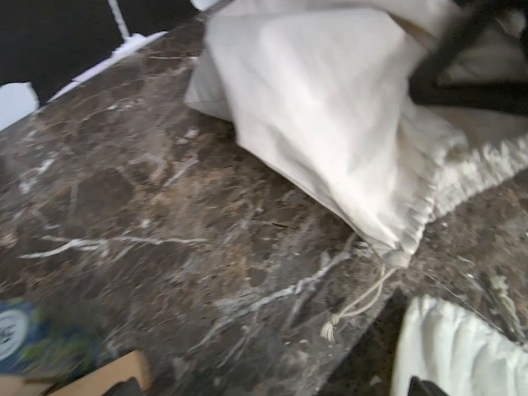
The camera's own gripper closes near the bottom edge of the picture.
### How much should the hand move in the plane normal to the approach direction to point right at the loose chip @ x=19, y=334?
left: 142 mm; down: 29 mm

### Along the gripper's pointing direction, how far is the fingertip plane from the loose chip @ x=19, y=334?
54 mm

